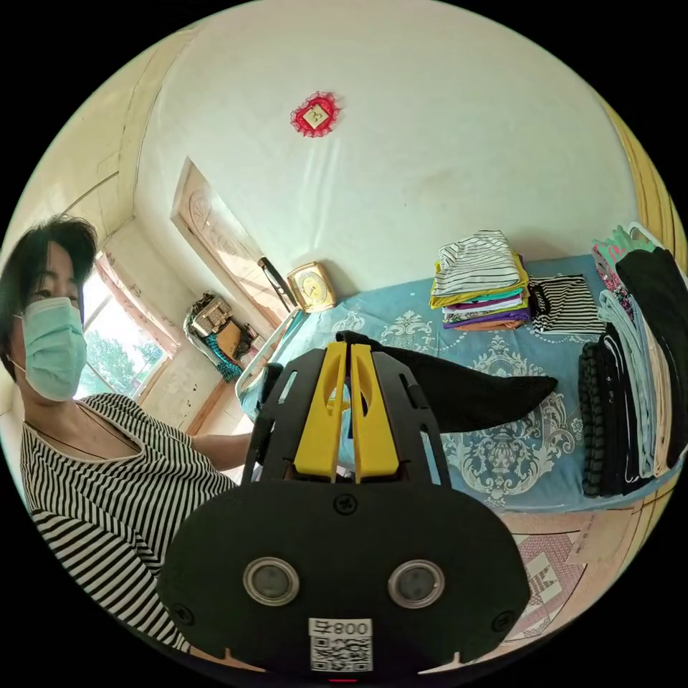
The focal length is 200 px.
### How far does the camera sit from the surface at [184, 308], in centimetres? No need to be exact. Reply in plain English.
The depth of the surface at [184, 308] is 241 centimetres.

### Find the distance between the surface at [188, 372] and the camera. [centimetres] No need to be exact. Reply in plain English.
In this image, the depth of the surface at [188, 372] is roughly 245 centimetres.

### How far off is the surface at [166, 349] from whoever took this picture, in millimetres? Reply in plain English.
The surface at [166, 349] appears at a camera distance of 2163 millimetres.

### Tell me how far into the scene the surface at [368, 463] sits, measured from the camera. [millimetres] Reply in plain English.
Looking through the camera, the surface at [368, 463] is about 61 millimetres away.

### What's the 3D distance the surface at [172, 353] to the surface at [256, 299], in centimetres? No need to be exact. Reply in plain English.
distance from the surface at [172, 353] to the surface at [256, 299] is roughly 158 centimetres

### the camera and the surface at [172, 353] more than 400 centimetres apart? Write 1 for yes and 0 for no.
0

